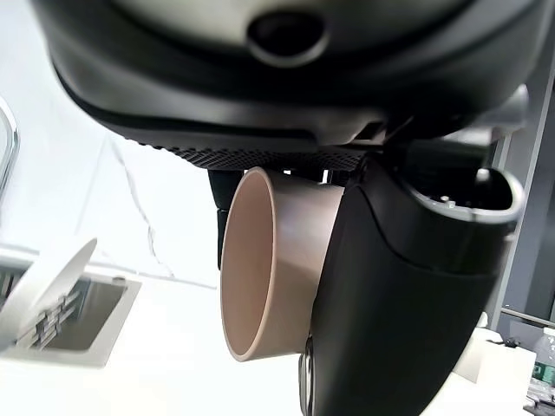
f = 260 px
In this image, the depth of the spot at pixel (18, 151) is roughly 23.2 inches.
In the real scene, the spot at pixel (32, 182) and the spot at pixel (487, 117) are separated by 33.2 inches, point to point.
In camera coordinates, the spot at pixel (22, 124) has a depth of 23.1 inches.
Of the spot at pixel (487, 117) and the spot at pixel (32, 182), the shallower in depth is the spot at pixel (487, 117).
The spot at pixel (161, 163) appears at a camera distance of 27.7 inches.
